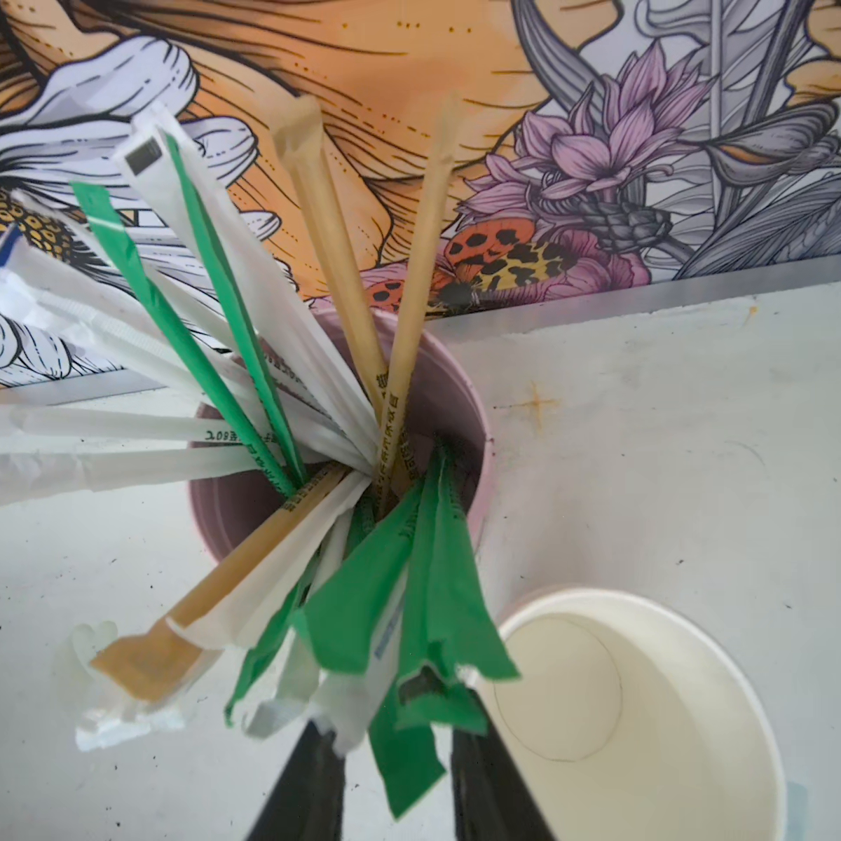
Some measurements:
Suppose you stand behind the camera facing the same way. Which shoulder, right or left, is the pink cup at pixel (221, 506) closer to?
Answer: left
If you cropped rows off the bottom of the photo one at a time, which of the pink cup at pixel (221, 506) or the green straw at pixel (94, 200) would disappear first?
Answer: the pink cup
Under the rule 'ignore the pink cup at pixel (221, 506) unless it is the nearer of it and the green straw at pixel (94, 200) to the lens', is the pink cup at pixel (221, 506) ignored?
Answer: yes
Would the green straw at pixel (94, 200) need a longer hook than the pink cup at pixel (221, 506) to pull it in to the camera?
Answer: no
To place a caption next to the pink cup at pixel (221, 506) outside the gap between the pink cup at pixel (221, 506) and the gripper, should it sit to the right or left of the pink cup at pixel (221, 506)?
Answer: left
